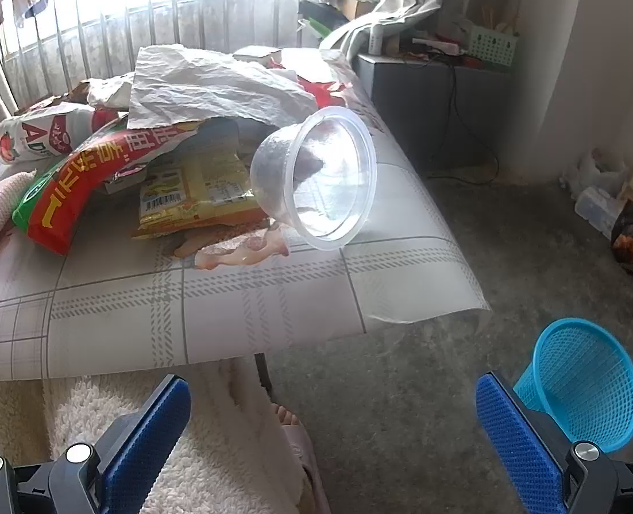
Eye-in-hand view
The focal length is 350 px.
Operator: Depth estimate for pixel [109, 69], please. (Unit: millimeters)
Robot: Approx. 1720 mm
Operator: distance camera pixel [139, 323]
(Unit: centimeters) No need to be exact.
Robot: Approx. 20 cm
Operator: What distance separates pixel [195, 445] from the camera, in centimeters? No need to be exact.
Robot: Approx. 19 cm
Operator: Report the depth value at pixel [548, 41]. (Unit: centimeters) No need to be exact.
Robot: Approx. 87 cm
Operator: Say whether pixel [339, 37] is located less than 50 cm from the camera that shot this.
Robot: No
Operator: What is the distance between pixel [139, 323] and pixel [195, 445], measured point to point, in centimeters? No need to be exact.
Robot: Approx. 8 cm
